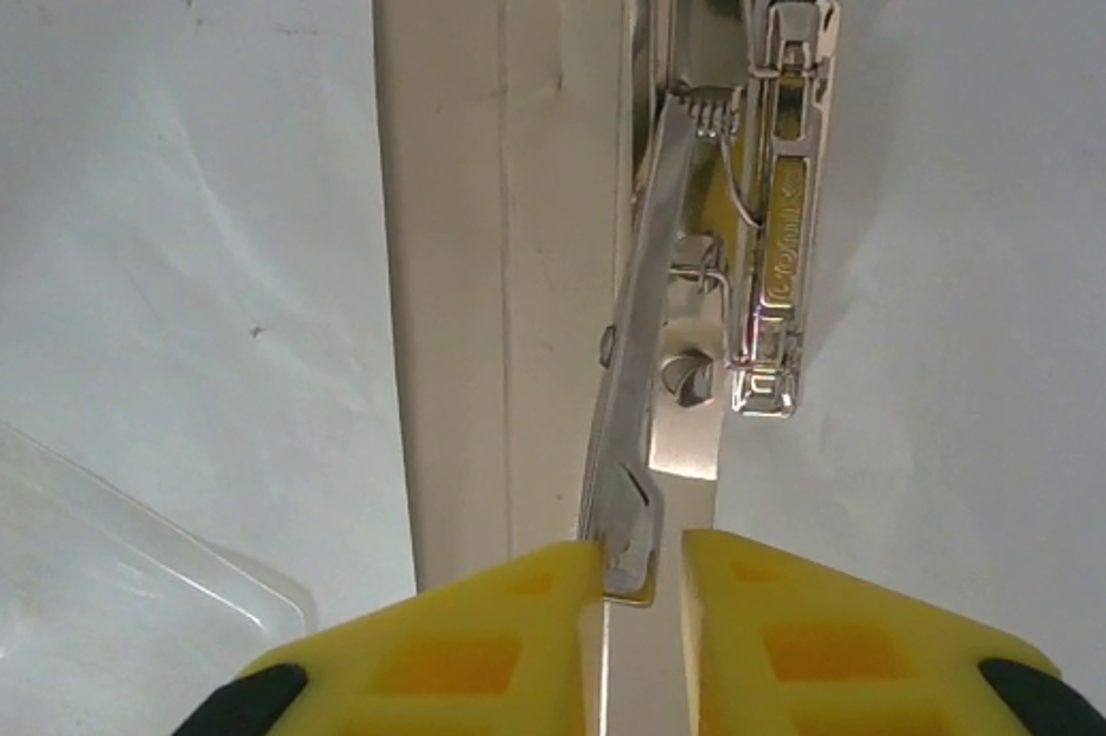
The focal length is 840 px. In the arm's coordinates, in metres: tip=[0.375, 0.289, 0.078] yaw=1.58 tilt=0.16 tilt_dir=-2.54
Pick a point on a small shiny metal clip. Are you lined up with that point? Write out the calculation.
Small shiny metal clip: at (754, 237)
Where the gripper would land: (645, 545)
Gap right in the image ≈ 0.014 m
Gap up in the image ≈ 0.024 m
Image right, in the arm's axes = (cos(yaw), sin(yaw)) = (cos(1.58), sin(1.58)) = (-0.009, 1.000)
Image up, in the arm's axes = (-sin(yaw), cos(yaw)) = (-1.000, -0.009)
Move = gap right × image right + gap up × image up = 0.014 × (-0.009, 1.000) + 0.024 × (-1.000, -0.009) = (-0.024, 0.014) m
Goal = tip + move = (0.375, 0.289) + (-0.024, 0.014) = (0.351, 0.303) m
Length of the move = √((-0.024)² + 0.014²) = 0.028 m
Lined up (within 0.02 m)? 0.028 ≥ 0.02, so no
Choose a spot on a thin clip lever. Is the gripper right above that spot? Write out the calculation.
Thin clip lever: at (641, 344)
Where the gripper would land: (645, 545)
Gap right in the image ≈ -0.002 m
Gap up in the image ≈ 0.018 m
Image right, in the arm's axes = (cos(yaw), sin(yaw)) = (cos(1.58), sin(1.58)) = (-0.009, 1.000)
Image up, in the arm's axes = (-sin(yaw), cos(yaw)) = (-1.000, -0.009)
Move = gap right × image right + gap up × image up = -0.002 × (-0.009, 1.000) + 0.018 × (-1.000, -0.009) = (-0.018, -0.002) m
Goal = tip + move = (0.375, 0.289) + (-0.018, -0.002) = (0.357, 0.287) m
Length of the move = √((-0.018)² + (-0.002)²) = 0.018 m
Lined up (within 0.02 m)? 0.018 < 0.02, so yes
